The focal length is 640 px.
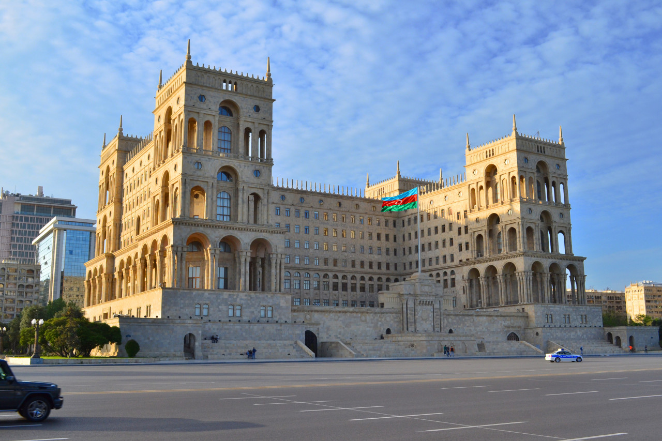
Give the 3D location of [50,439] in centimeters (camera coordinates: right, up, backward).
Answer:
(-571, -446, -1312)

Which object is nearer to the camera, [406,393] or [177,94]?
[406,393]

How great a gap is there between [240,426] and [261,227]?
192ft

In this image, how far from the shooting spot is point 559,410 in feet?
58.5

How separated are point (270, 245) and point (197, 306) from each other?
11.8m

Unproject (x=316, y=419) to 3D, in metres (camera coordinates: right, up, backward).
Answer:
(-0.35, -4.96, -16.05)

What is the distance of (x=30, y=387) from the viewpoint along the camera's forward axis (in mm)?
15703

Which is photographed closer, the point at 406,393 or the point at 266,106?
the point at 406,393

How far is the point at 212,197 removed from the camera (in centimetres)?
7194

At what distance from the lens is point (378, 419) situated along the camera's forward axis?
16.1 meters

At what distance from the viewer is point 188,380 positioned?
3012 centimetres

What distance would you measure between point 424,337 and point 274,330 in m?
16.9

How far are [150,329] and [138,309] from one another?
1368 cm

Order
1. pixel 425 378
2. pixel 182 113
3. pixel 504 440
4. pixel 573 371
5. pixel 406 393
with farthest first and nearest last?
pixel 182 113 → pixel 573 371 → pixel 425 378 → pixel 406 393 → pixel 504 440

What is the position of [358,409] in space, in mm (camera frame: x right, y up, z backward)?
(775, -5299, -18031)

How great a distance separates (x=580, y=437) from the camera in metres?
13.6

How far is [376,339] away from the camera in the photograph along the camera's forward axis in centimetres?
7350

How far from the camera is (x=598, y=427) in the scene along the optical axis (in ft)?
48.8

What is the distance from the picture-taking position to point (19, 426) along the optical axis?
15203mm

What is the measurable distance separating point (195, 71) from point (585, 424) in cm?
6620

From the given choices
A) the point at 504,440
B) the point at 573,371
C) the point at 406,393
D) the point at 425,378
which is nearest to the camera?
the point at 504,440

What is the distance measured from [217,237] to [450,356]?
28.5m

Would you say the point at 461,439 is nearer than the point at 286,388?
Yes
